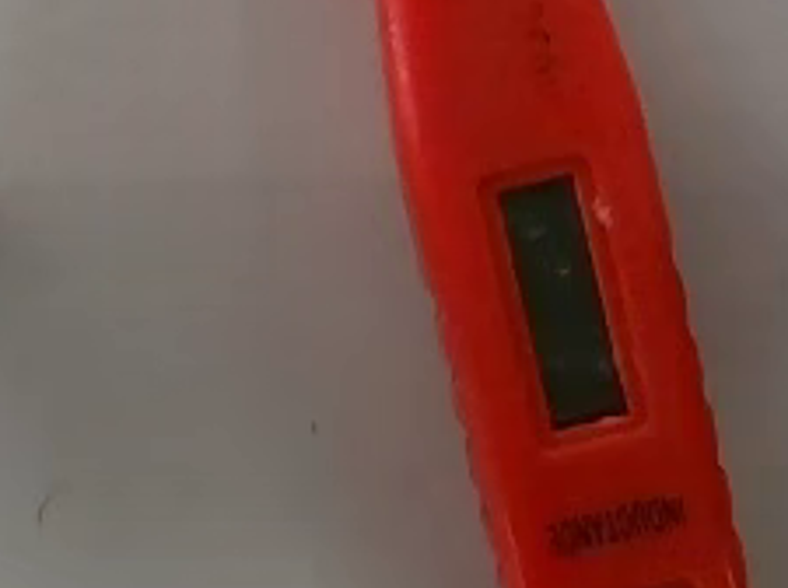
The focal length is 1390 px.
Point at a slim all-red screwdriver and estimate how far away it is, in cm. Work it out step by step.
Pixel: (541, 243)
Endpoints: (398, 138), (633, 81)
Apparent size = sqrt((633 - 398)**2 + (138 - 81)**2) = 242 px
Physical size ~ 1.5 cm
Distance from the camera = focal length * physical size / apparent size = 1390 * 1.5 / 242 = 8.6 cm
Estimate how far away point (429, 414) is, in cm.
10.2
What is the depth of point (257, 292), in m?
0.10
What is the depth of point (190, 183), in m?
0.10
